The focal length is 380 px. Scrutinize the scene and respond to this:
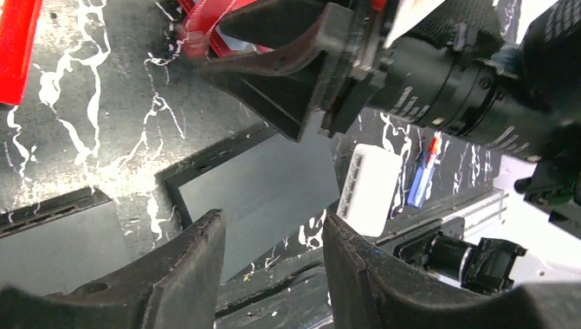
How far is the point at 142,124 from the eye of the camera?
0.28 m

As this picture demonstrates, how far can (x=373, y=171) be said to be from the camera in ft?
1.44

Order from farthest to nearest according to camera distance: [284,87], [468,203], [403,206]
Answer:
1. [468,203]
2. [403,206]
3. [284,87]

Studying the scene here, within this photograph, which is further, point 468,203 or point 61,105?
point 468,203

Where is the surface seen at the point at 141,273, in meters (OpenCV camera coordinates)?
(-0.034, 0.025, 0.084)

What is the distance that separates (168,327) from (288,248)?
1.085 feet

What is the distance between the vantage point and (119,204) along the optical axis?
274 millimetres

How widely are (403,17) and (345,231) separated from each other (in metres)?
0.10

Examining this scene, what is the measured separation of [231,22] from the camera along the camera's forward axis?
24.6cm

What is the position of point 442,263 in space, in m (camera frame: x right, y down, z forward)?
(0.230, 0.151, 0.570)

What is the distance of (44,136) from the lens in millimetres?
236

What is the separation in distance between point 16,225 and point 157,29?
0.535ft

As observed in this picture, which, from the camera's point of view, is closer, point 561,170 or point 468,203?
point 561,170

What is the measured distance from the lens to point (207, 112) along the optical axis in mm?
310

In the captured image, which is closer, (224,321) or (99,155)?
(99,155)

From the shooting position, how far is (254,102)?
0.24 metres

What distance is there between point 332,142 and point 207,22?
19.9cm

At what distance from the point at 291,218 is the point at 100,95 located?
0.20 metres

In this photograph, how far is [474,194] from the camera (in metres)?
0.69

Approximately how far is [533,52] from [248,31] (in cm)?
16.2

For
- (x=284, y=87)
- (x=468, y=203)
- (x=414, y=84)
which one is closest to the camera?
(x=414, y=84)

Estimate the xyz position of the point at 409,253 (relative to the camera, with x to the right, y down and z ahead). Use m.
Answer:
(0.179, 0.133, 0.561)

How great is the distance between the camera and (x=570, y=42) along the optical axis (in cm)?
15.2
